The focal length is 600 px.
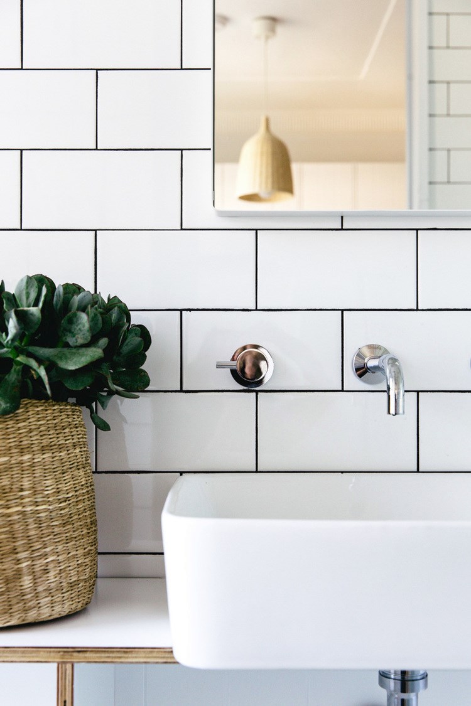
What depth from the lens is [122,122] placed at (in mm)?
992

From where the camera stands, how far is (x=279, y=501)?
0.91 m

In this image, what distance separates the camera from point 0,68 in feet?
3.28

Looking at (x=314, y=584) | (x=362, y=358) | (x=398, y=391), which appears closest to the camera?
(x=314, y=584)

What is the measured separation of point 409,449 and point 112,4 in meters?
0.88

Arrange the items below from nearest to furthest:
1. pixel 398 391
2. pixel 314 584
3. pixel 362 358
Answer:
1. pixel 314 584
2. pixel 398 391
3. pixel 362 358

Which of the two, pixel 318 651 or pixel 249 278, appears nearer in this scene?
pixel 318 651

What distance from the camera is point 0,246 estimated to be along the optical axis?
995 mm

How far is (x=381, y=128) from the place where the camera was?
0.99 metres

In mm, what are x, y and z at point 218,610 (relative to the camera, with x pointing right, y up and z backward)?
(-17, -261, -608)

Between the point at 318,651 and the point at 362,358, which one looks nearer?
the point at 318,651

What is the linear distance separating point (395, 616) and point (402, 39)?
875 mm

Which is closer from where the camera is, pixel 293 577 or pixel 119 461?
pixel 293 577

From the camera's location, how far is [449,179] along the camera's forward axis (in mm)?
981

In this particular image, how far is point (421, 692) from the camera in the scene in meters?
0.98

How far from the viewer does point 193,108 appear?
3.25 ft

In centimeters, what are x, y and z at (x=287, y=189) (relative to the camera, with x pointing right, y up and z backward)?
(8, 26, -97)

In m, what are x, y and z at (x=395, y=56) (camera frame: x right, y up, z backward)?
(0.26, 0.49, -0.99)

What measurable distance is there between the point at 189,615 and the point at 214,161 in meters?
0.68

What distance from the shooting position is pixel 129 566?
0.96 meters

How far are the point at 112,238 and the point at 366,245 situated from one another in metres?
0.42

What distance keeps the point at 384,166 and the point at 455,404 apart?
1.33 feet

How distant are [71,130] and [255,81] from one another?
12.3 inches
